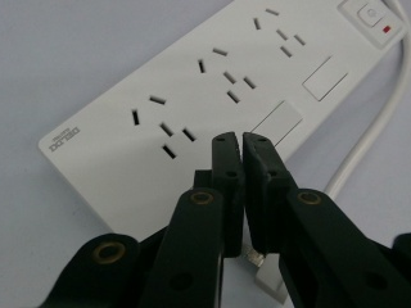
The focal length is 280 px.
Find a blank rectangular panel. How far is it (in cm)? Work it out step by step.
Pixel: (276, 121)
Opposite edges: (269, 116), (286, 133)
Apparent size = sqrt((286 - 269)**2 + (133 - 116)**2) = 24 px
Actual size ~ 1.3 cm
Depth = focal length * actual size / apparent size = 280 * 1.3 / 24 = 15.2 cm
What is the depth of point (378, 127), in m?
0.15
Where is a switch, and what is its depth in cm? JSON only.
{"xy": [369, 13], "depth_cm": 17.5}
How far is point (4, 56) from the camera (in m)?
0.15
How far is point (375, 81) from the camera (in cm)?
19.5
